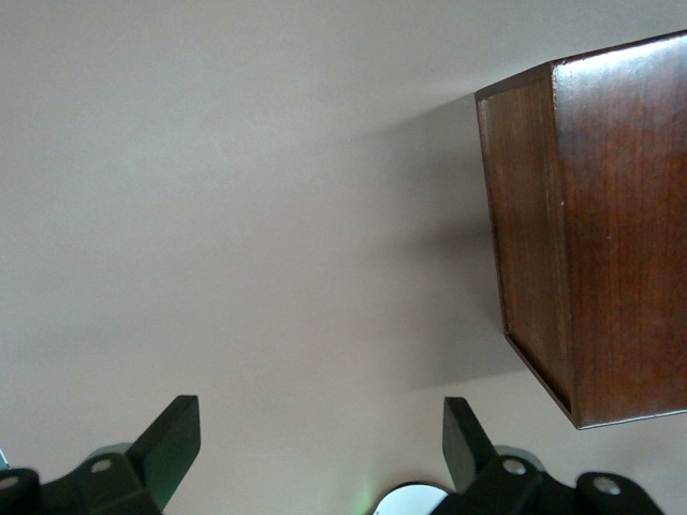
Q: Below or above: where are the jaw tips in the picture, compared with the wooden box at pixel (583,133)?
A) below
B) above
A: A)
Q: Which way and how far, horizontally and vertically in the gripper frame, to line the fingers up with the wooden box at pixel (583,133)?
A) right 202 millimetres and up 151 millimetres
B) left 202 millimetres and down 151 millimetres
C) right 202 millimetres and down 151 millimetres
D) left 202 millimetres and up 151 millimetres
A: A)
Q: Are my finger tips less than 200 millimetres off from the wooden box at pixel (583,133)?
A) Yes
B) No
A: B)
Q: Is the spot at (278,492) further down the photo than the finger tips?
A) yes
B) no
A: A)
